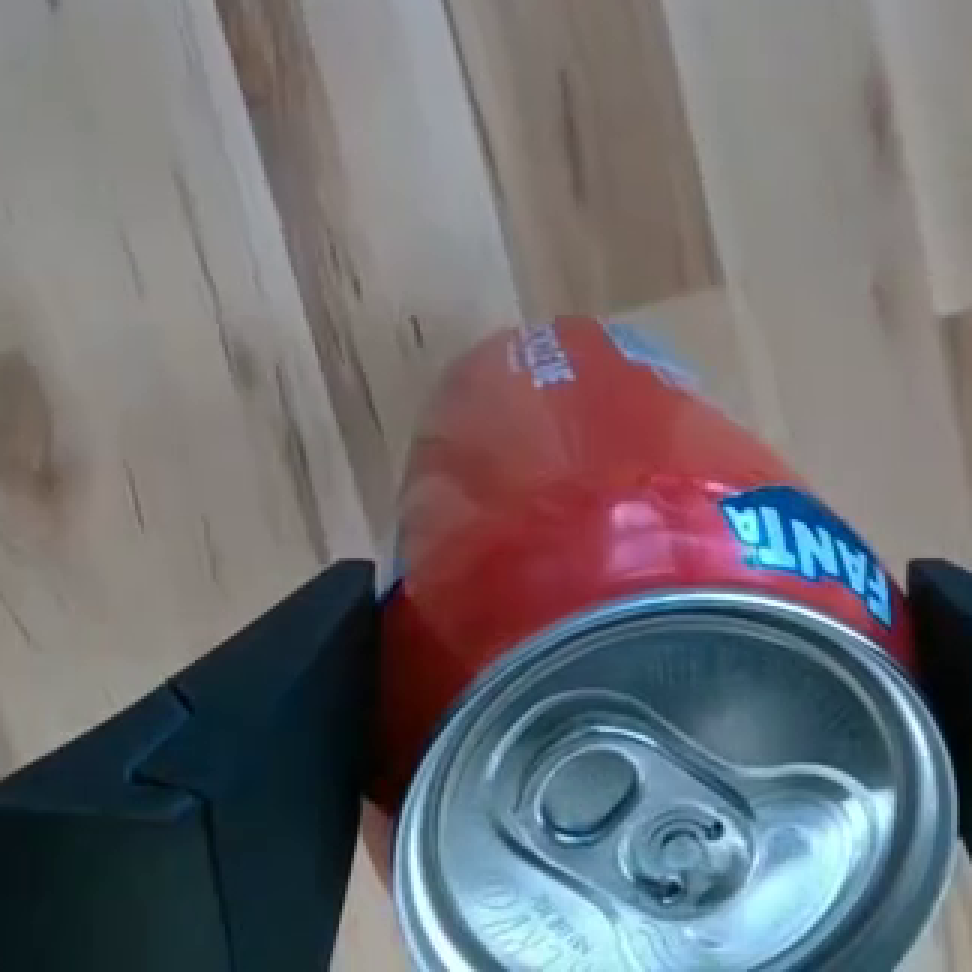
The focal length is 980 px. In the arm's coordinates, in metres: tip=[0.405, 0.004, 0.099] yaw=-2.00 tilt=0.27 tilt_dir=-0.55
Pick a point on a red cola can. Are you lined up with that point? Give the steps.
Red cola can: pixel (664, 778)
Where the gripper would land: (670, 606)
Gap right in the picture ≈ -0.003 m
Gap up in the picture ≈ -0.010 m
Picture right, in the arm's axes = (cos(yaw), sin(yaw)) = (cos(-2.00), sin(-2.00)) = (-0.416, -0.909)
Picture up, in the arm's axes = (-sin(yaw), cos(yaw)) = (0.909, -0.416)
Move = gap right × picture right + gap up × picture up = -0.003 × (-0.416, -0.909) + (-0.010) × (0.909, -0.416) = (-0.008, 0.007) m
Goal = tip + move = (0.405, 0.004) + (-0.008, 0.007) = (0.397, 0.011) m
Distance to move = √((-0.008)² + 0.007²) = 0.011 m
Lined up (within 0.02 m)? 0.011 < 0.02, so yes
